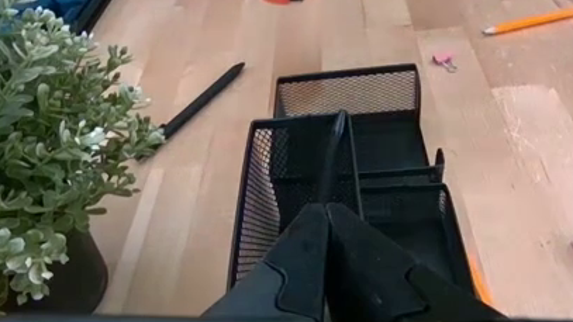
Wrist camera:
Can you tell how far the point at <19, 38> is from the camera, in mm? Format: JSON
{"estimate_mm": 180}
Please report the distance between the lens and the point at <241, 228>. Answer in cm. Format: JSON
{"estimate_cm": 19.4}
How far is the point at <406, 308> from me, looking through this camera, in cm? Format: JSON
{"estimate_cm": 6.2}
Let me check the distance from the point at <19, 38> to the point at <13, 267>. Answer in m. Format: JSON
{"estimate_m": 0.090}
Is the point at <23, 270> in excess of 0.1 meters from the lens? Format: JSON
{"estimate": true}
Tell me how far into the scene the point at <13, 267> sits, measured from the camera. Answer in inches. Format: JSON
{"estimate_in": 6.2}
